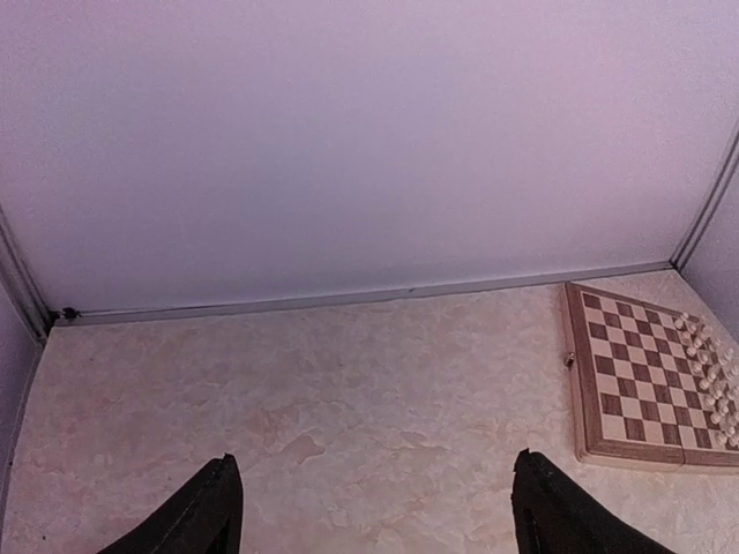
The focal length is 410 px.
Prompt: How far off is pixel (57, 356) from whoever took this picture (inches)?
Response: 15.9

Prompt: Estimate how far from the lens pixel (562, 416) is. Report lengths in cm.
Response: 42.3

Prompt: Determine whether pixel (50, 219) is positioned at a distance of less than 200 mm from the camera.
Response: nope

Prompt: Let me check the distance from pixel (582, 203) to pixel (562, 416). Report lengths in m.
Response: 0.325

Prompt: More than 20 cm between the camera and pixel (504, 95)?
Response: yep

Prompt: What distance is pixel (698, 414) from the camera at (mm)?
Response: 393

